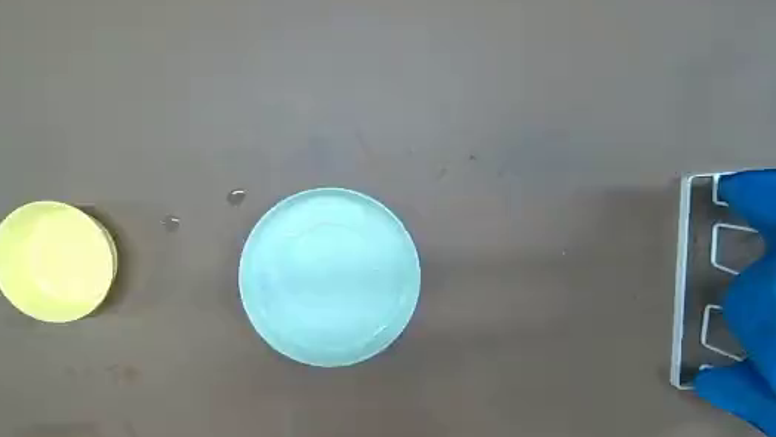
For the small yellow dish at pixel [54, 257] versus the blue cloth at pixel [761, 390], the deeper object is the small yellow dish.
